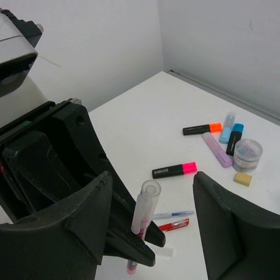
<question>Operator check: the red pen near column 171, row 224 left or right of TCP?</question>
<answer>It's right for the red pen near column 171, row 224.</answer>
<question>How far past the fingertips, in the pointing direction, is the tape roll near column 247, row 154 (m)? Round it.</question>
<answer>I'd say 0.23 meters.</answer>
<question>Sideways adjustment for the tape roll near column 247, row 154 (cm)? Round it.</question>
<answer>Best guess: 21 centimeters to the right.</answer>
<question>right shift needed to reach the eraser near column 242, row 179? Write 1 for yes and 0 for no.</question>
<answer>1</answer>
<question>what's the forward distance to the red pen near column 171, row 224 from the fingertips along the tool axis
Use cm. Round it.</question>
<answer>Estimated 10 centimeters.</answer>
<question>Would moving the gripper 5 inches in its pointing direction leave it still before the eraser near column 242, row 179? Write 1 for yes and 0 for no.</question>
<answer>1</answer>
